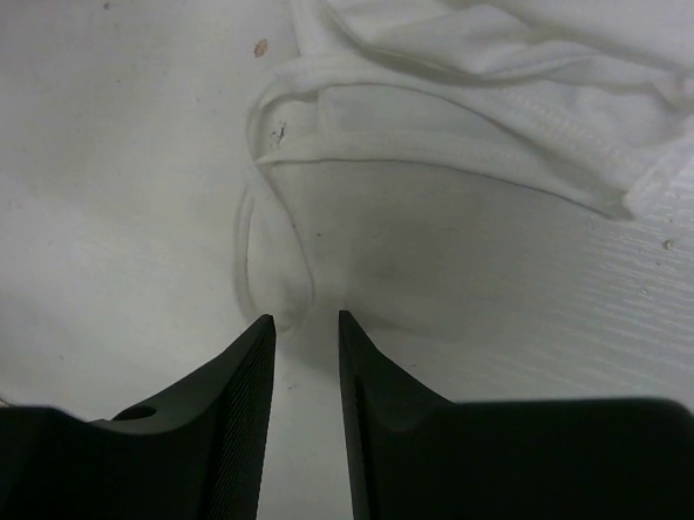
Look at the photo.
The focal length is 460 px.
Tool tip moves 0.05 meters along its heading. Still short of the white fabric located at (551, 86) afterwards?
No
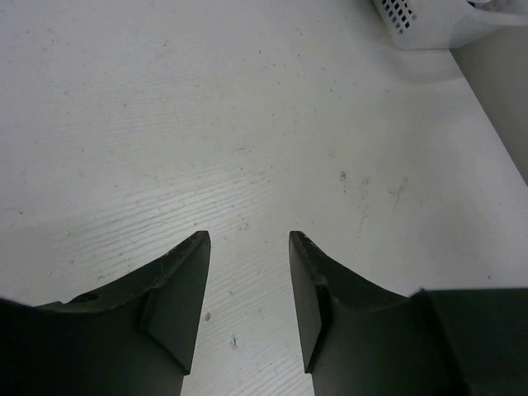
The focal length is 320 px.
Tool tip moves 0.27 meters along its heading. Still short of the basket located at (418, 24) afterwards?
Yes
